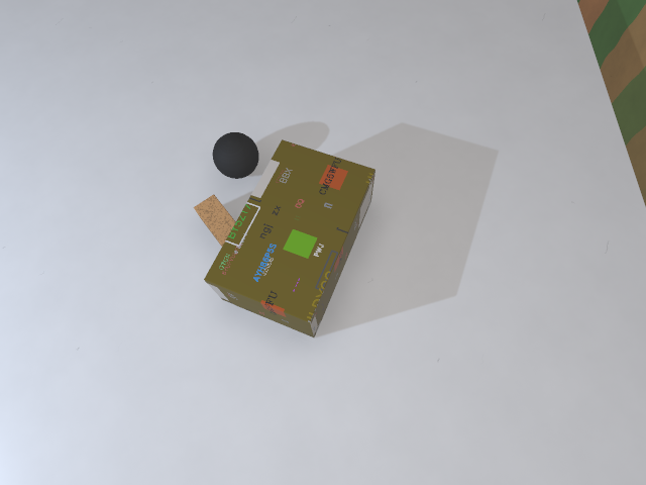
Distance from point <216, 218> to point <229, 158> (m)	0.07 m
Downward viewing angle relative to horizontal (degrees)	66 degrees
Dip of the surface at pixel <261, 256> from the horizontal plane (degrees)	0 degrees
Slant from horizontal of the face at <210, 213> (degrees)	0 degrees
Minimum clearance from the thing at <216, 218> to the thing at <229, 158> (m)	0.03 m
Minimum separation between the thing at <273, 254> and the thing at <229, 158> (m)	0.03 m
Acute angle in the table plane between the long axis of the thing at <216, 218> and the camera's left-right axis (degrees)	52 degrees
